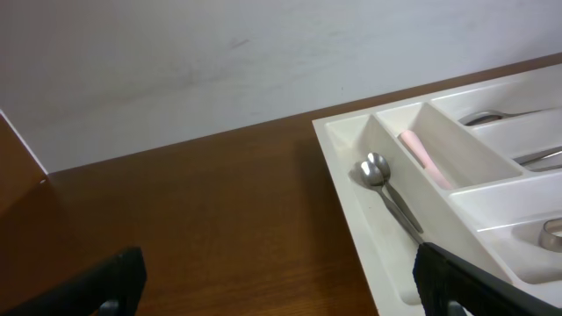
1. Tell me the sideways distance I'd have to cover to line up with the spoon at pixel [375, 158].
right 5 in
2. How far forward must the end effector still travel before its fingertips come level with the spoon at pixel [375, 158]?
11 in
